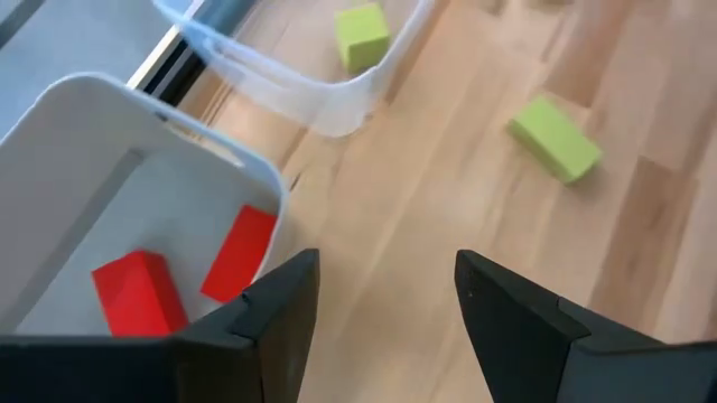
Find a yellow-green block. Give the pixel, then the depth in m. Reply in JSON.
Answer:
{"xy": [555, 137], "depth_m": 0.246}

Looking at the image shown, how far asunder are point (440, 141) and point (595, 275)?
0.13 m

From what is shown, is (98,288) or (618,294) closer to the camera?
(98,288)

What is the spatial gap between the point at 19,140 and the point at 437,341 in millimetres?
247

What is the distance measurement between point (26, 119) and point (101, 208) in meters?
0.08

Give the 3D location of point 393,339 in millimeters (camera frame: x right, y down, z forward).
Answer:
(20, 83, 222)

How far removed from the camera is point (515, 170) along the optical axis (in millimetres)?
252

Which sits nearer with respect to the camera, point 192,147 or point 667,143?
point 192,147

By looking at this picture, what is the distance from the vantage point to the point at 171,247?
0.23 metres

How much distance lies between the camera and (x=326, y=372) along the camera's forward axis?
0.22m

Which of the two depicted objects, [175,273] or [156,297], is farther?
[175,273]

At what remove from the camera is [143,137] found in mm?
229

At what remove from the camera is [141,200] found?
240 mm

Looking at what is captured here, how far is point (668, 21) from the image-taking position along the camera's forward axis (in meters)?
0.29

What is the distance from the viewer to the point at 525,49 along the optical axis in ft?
0.91

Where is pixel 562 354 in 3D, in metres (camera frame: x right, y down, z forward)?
(0.035, 0.026, 0.062)

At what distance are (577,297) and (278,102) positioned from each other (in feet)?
0.76

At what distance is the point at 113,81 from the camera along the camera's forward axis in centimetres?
17.9
